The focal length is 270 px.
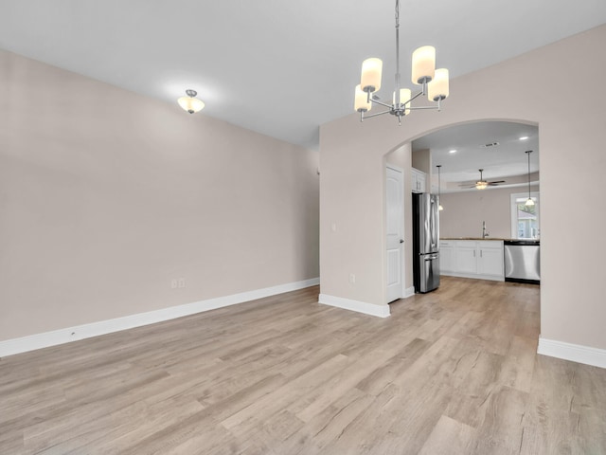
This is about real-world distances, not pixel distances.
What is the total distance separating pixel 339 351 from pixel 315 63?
9.65 feet

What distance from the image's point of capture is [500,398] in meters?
1.87

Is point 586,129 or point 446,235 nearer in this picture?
point 586,129

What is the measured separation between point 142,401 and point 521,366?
118 inches

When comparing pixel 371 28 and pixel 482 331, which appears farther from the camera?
pixel 482 331

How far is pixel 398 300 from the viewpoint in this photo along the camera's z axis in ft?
14.6

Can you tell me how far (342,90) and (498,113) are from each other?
1723mm

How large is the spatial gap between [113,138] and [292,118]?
244 centimetres

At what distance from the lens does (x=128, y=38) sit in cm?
249

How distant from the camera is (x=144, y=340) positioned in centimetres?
293

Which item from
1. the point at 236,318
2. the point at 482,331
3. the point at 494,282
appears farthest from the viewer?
the point at 494,282

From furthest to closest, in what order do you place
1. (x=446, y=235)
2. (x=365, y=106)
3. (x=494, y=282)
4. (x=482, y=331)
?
(x=446, y=235) → (x=494, y=282) → (x=482, y=331) → (x=365, y=106)

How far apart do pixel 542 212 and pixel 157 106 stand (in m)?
4.62

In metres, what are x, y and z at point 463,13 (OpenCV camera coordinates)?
(1.28, -1.71, 2.18)

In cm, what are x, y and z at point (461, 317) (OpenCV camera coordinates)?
(212, 120, 363)

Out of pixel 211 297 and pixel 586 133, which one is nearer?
pixel 586 133

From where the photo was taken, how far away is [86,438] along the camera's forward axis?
153 centimetres

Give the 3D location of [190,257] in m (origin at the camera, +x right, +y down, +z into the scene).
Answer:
(-1.63, 0.43, 3.95)

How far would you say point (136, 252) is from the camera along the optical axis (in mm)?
3430

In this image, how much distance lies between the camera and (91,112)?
3.13 metres

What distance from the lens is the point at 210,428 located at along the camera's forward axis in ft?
5.23

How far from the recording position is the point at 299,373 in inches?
87.9

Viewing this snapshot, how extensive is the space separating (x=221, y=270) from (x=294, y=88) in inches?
112
